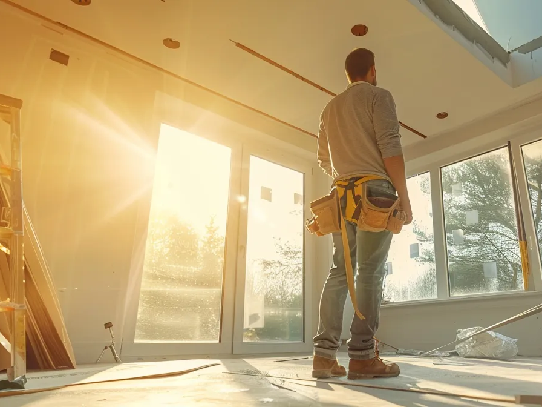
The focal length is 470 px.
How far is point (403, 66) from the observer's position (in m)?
3.38

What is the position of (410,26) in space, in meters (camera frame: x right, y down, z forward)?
(0.92, -1.16, 2.95)

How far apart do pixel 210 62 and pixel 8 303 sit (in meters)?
2.51

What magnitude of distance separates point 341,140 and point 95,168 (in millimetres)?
2152

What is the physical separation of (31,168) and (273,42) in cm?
171

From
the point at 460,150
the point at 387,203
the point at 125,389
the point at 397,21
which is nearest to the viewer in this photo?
the point at 125,389

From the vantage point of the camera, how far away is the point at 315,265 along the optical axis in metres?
4.82

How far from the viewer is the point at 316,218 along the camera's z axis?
5.97 feet

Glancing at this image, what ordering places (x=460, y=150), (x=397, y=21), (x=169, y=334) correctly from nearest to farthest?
(x=397, y=21) < (x=169, y=334) < (x=460, y=150)

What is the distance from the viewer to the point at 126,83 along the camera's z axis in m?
3.67

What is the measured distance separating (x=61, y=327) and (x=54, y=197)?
3.36 feet

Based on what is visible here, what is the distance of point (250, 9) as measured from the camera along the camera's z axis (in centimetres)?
296

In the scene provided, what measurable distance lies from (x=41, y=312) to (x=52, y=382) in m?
0.91

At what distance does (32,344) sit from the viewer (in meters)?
2.34

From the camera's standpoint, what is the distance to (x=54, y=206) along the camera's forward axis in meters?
3.15

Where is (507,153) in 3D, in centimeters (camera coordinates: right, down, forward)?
(218, -46, 401)

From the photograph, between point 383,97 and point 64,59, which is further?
point 64,59

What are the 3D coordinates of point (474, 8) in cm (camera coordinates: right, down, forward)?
(160, -153, 346)

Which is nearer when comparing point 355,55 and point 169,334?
point 355,55

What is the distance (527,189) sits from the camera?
374 centimetres

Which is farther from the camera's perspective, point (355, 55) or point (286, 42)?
point (286, 42)

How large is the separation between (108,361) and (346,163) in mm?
2218

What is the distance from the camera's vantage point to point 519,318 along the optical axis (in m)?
2.91
